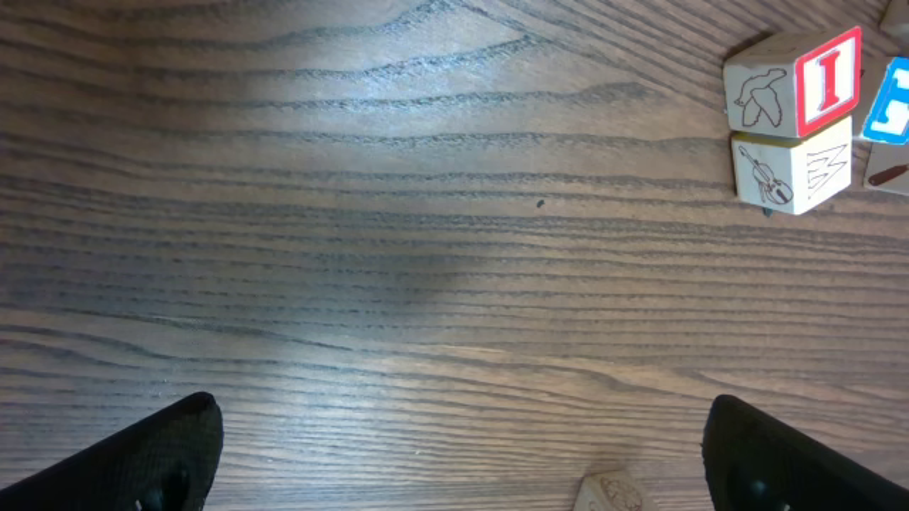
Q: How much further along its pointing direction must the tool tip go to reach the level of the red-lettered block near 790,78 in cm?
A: approximately 10.1 centimetres
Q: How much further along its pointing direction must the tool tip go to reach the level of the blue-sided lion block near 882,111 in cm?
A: approximately 11.5 centimetres
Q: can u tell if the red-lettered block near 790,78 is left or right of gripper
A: right
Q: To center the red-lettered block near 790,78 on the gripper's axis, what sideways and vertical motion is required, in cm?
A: 11.8 centimetres to the right and 5.8 centimetres up
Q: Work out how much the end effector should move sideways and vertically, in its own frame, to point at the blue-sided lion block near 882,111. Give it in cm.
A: 16.7 centimetres to the right and 4.5 centimetres up
